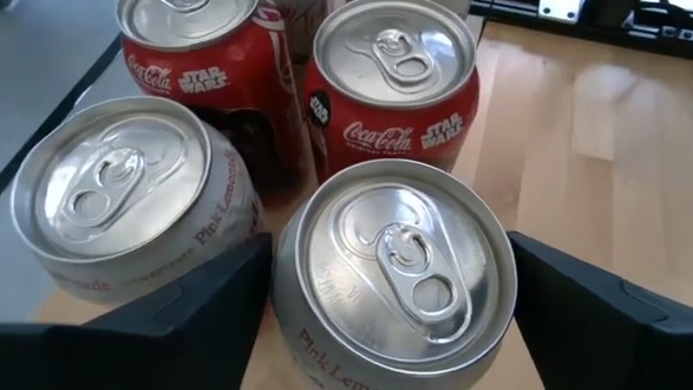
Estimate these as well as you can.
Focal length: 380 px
[request] What's the camera depth reading for the pink lemonade can seen at (394, 265)?
1: 8.6 cm 2: 5.0 cm 3: 2.9 cm 4: 1.7 cm
[reply] 1: 8.6 cm
